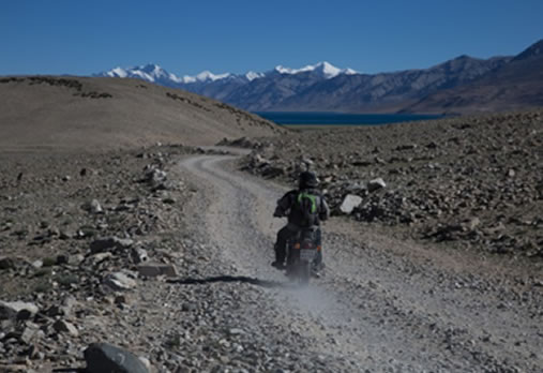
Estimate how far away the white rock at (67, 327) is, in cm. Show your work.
Endpoints: (53, 324), (78, 331)
Real size ≈ 38.9 cm
Size in the image = √((78 − 53)² + (331 − 324)²) = 26 px
Focal length ≈ 600 px
Depth = focal length × real size ÷ size in the image = 600 × 38.9 ÷ 26 = 897.7 cm
